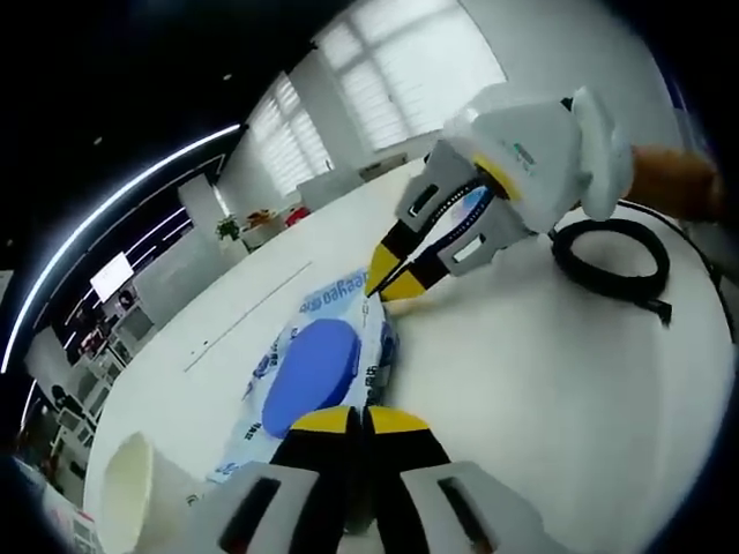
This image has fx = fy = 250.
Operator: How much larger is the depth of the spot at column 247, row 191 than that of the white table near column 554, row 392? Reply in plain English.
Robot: The front-to-back separation from the white table near column 554, row 392 back to the spot at column 247, row 191 is 4658mm.
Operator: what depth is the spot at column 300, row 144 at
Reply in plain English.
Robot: The camera is separated from the spot at column 300, row 144 by 3005mm.
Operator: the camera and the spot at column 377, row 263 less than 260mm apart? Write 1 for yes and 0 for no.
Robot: 1
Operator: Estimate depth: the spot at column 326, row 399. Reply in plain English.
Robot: The distance from the camera to the spot at column 326, row 399 is 131mm.
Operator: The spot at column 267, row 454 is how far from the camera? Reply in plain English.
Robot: Relative to the camera, the spot at column 267, row 454 sits at a depth of 116mm.
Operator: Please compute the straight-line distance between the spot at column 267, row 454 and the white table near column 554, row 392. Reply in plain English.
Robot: The segment joining the spot at column 267, row 454 and the white table near column 554, row 392 has a length of 164mm.
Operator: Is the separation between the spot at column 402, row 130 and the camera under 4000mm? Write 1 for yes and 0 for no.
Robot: 1
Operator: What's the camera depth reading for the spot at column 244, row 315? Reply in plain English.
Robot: The z-distance from the camera to the spot at column 244, row 315 is 355mm.
